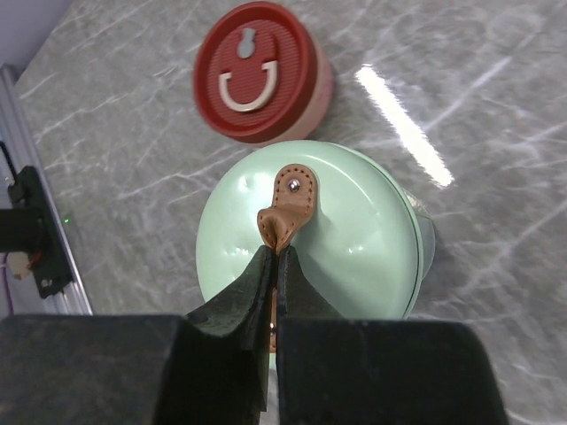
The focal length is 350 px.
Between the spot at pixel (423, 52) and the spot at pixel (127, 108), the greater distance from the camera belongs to the spot at pixel (127, 108).
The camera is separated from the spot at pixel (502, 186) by 26.2 cm.
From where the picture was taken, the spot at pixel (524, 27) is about 25.9 cm away.
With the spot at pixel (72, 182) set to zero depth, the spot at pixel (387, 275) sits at -35.9 cm.
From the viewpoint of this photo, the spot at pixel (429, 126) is 28.6 cm away.
